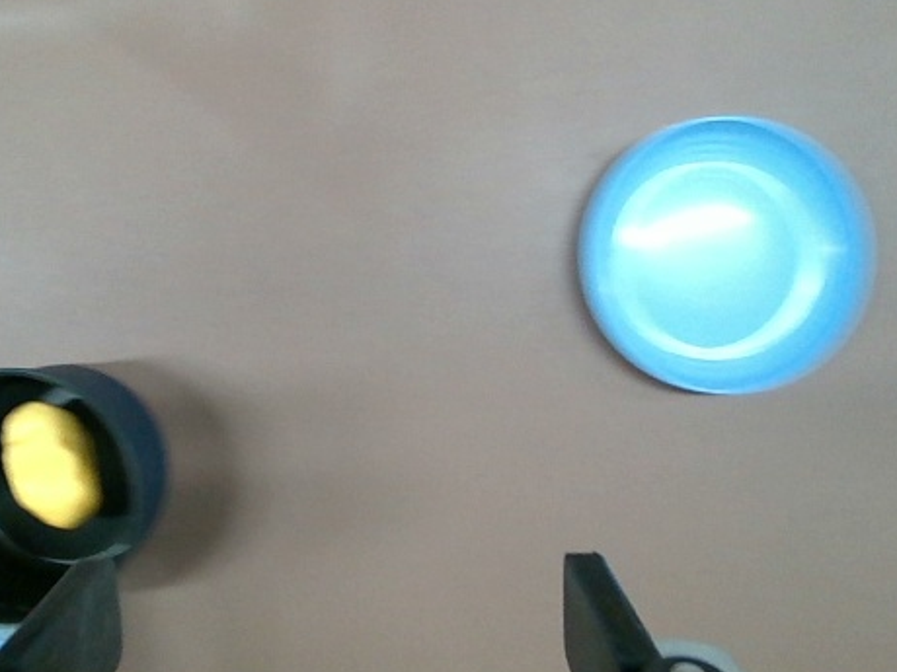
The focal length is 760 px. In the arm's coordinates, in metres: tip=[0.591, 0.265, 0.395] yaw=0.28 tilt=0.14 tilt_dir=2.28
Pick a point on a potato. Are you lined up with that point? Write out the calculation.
Potato: pixel (49, 468)
Going straight down, the gripper lands at: (405, 378)
Offset right in the image ≈ -0.249 m
Offset up in the image ≈ -0.056 m
Image right, in the arm's axes = (cos(yaw), sin(yaw)) = (cos(0.28), sin(0.28)) = (0.961, 0.276)
Image up, in the arm's axes = (-sin(yaw), cos(yaw)) = (-0.276, 0.961)
Move = offset right × image right + offset up × image up = -0.249 × (0.961, 0.276) + (-0.056) × (-0.276, 0.961) = (-0.224, -0.123) m
New position = tip + move = (0.591, 0.265) + (-0.224, -0.123) = (0.367, 0.142) m
Distance to move = √((-0.224)² + (-0.123)²) = 0.256 m
Lined up (within 0.02 m)? 0.256 ≥ 0.02, so no
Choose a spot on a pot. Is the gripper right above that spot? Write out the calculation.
Pot: pixel (149, 476)
Going straight down, the gripper lands at: (405, 378)
Offset right in the image ≈ -0.172 m
Offset up in the image ≈ -0.058 m
Image right, in the arm's axes = (cos(yaw), sin(yaw)) = (cos(0.28), sin(0.28)) = (0.961, 0.276)
Image up, in the arm's axes = (-sin(yaw), cos(yaw)) = (-0.276, 0.961)
Move = offset right × image right + offset up × image up = -0.172 × (0.961, 0.276) + (-0.058) × (-0.276, 0.961) = (-0.149, -0.103) m
New position = tip + move = (0.591, 0.265) + (-0.149, -0.103) = (0.442, 0.162) m
Distance to move = √((-0.149)² + (-0.103)²) = 0.181 m
Lined up (within 0.02 m)? 0.181 ≥ 0.02, so no
